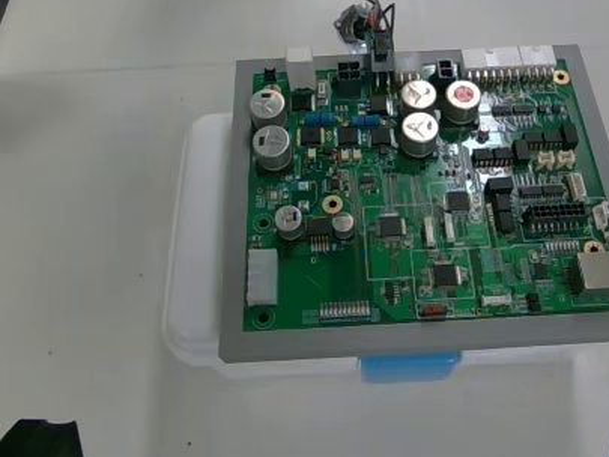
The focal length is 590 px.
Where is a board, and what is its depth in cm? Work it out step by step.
Location: (442, 235)
Edge pixels: (248, 201), (602, 189)
Apparent size = √((602 - 248)² + (201 - 189)²) = 354 px
Actual size ≈ 16.8 cm
Distance from the camera = focal length · actual size / apparent size = 590 · 16.8 / 354 = 28.0 cm
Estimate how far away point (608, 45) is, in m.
0.52
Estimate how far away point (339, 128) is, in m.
0.30
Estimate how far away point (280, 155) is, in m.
0.28
